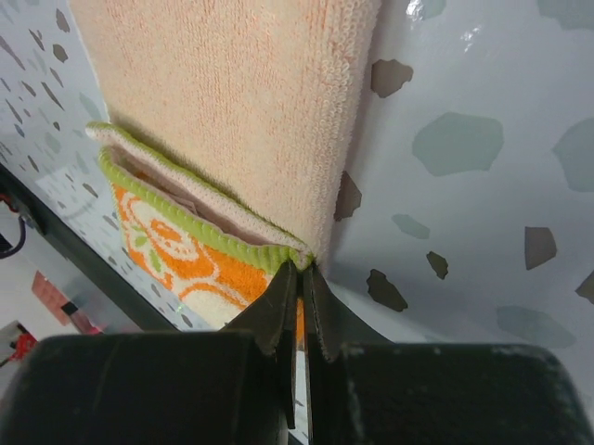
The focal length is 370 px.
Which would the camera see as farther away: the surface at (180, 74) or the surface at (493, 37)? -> the surface at (180, 74)
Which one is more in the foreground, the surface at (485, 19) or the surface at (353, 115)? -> the surface at (485, 19)
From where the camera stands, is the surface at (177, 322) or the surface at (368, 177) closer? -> the surface at (368, 177)
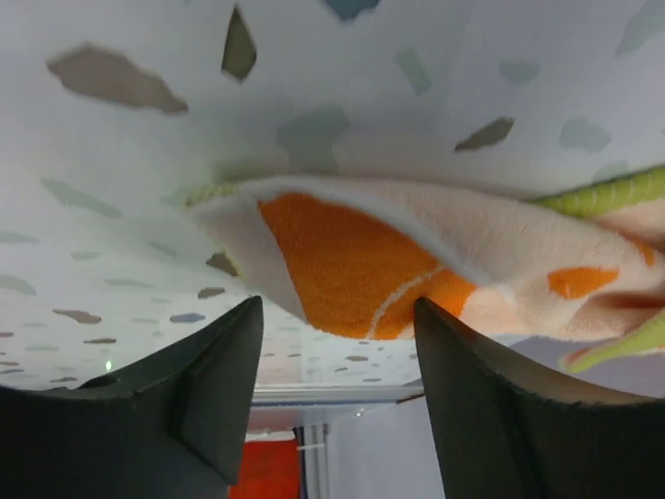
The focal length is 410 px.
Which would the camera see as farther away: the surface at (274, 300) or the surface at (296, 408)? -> the surface at (296, 408)
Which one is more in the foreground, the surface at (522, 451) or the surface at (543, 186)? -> the surface at (522, 451)
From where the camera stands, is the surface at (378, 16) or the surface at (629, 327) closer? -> the surface at (378, 16)
